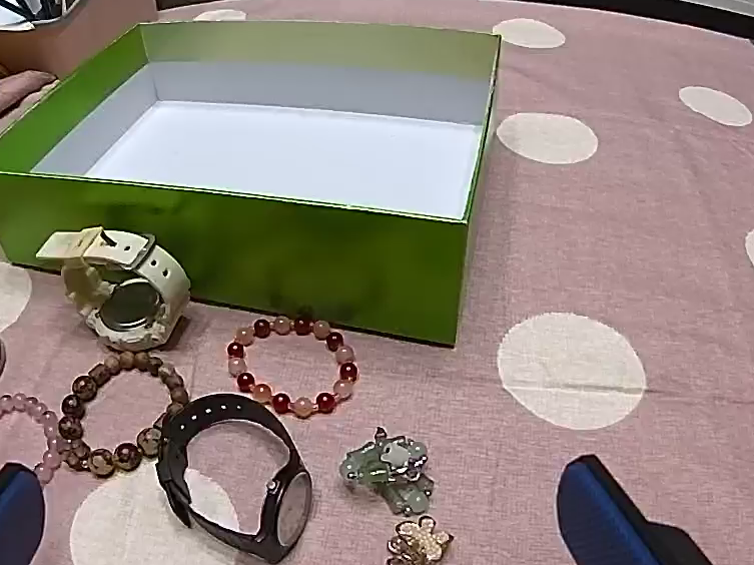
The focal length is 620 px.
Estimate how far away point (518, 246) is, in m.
0.33
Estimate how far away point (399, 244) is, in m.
0.25
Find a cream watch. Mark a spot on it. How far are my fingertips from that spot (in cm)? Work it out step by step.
Where the fingertips would meet: at (309, 458), depth ≈ 12.9 cm
Cream watch: at (131, 314), depth ≈ 29.7 cm
Forward = object depth - fingertip depth = 29.7 - 12.9 = 16.8 cm
Right of the fingertips ≈ -8.6 cm
Down from the fingertips ≈ -2.4 cm
Distance = sqrt(forward^2 + right^2 + down^2) = sqrt(16.8^2 + (-8.6)^2 + (-2.4)^2) = 19.0 cm
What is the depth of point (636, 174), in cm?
36.4
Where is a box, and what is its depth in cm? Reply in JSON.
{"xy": [309, 164], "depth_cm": 39.7}
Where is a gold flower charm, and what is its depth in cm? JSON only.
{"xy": [421, 545], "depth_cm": 20.4}
